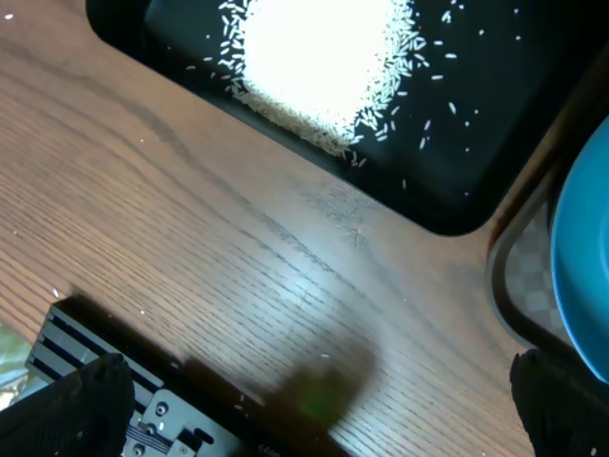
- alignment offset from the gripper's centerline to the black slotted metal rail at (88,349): Left 172 millimeters / down 142 millimeters.
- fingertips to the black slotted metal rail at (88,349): 276 millimeters.
